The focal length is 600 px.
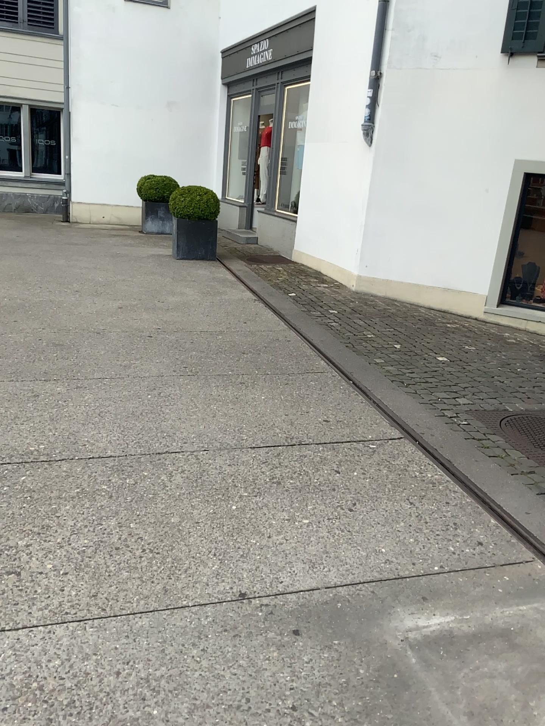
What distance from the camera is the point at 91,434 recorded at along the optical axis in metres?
3.16

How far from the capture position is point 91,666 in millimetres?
1729

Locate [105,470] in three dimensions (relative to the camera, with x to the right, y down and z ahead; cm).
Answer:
(-77, 54, 281)

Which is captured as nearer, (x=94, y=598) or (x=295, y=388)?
(x=94, y=598)

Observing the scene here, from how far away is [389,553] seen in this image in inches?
91.7

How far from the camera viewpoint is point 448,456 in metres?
3.16

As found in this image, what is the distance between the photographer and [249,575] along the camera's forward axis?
2.15 meters

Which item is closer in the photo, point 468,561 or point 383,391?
point 468,561

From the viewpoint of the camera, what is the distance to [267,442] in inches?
126

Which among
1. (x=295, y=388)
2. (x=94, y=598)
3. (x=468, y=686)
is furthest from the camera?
(x=295, y=388)

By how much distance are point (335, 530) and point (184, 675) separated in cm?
91

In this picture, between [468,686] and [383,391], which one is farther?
[383,391]

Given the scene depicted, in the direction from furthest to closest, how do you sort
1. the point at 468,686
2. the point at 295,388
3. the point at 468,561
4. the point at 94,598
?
the point at 295,388, the point at 468,561, the point at 94,598, the point at 468,686

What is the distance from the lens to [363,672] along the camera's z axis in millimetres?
1771

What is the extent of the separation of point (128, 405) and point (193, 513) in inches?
47.3

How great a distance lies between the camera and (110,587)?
2.06 m

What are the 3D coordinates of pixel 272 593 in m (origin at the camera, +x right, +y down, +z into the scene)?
(0.00, 0.82, 2.07)

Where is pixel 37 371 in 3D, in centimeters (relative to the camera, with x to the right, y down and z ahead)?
(-153, 11, 394)

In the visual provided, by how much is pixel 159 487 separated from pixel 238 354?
6.53 feet

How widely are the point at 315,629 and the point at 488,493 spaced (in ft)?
4.14

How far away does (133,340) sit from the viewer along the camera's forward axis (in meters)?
4.71

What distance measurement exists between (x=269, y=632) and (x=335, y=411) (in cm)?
188

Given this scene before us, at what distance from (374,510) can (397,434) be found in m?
0.88
